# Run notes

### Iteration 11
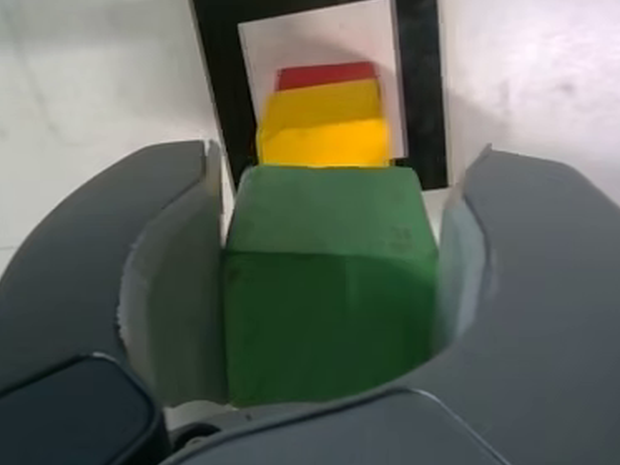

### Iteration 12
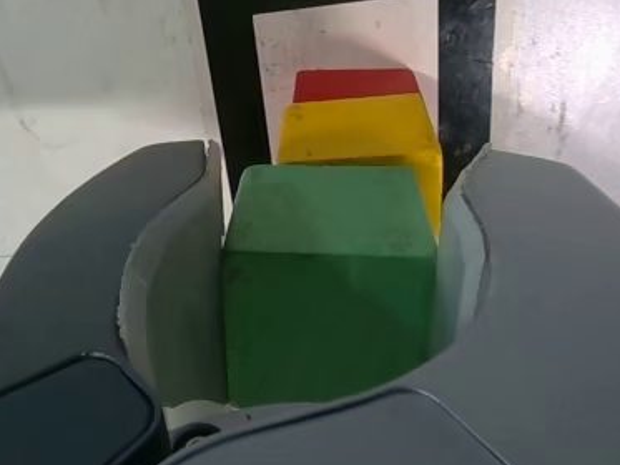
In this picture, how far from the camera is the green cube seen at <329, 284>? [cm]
11.4 centimetres.
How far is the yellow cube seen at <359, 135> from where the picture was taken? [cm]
17.1 centimetres.
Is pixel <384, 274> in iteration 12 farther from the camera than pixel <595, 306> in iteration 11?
Yes.
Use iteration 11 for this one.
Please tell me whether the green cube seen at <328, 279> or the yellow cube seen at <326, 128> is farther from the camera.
The yellow cube.
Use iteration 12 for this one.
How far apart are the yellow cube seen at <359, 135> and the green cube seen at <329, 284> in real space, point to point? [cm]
6.8 centimetres.
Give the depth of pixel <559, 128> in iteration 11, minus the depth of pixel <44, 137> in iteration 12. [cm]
4.2 centimetres.
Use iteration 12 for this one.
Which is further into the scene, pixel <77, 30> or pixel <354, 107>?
Pixel <77, 30>.
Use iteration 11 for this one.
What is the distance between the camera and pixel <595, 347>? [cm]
7.0 centimetres.
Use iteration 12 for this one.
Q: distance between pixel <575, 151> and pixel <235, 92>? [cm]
12.5 centimetres.
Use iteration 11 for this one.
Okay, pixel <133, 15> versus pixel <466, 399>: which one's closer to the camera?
Pixel <466, 399>.
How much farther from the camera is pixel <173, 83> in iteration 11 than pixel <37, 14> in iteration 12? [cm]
5.7 centimetres.
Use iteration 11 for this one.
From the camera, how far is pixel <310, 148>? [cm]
21.9 centimetres.
